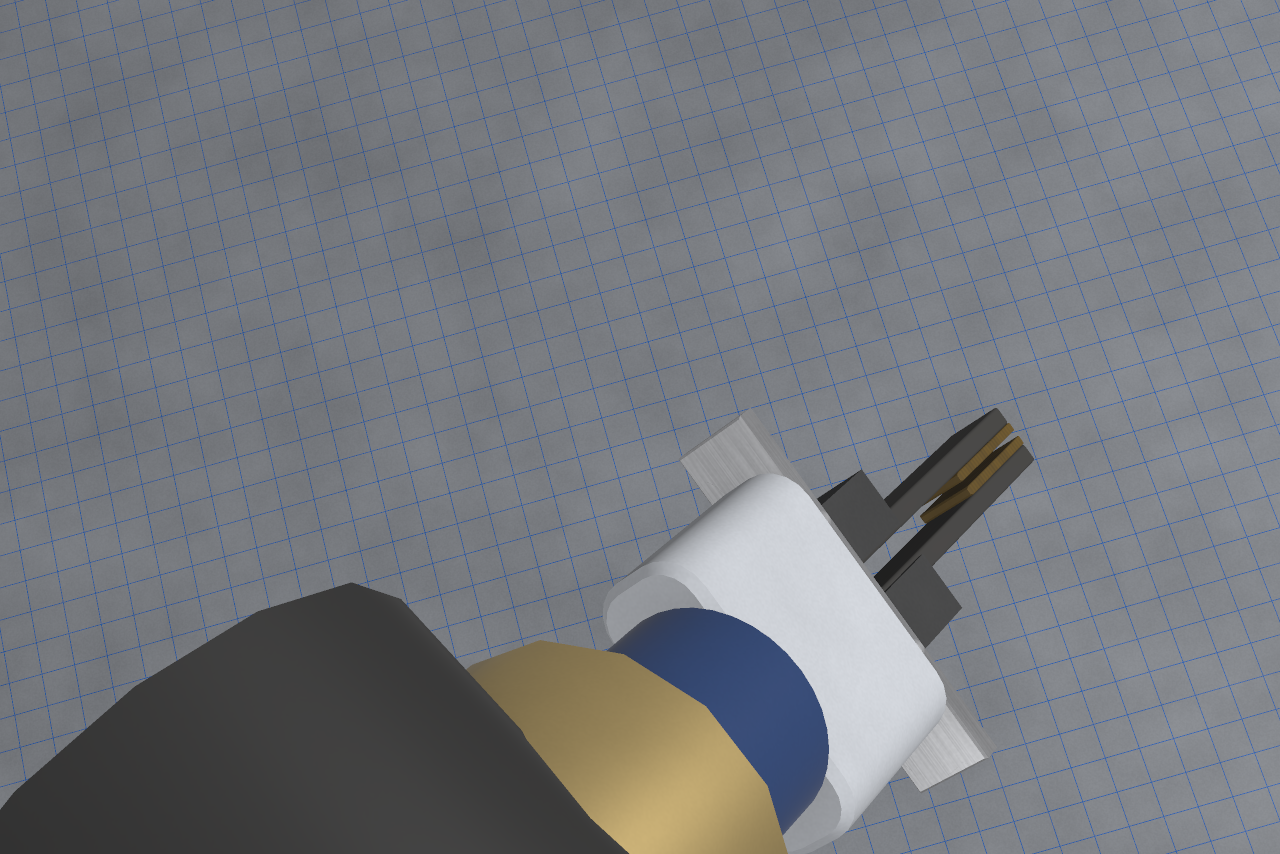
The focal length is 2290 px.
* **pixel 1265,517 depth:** 36.6 in.
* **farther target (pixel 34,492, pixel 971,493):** Pixel 34,492.
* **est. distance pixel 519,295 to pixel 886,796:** 10.5 in.
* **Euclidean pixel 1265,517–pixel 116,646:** 18.7 in.
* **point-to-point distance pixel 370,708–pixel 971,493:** 9.2 in.
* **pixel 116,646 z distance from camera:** 37.5 in.
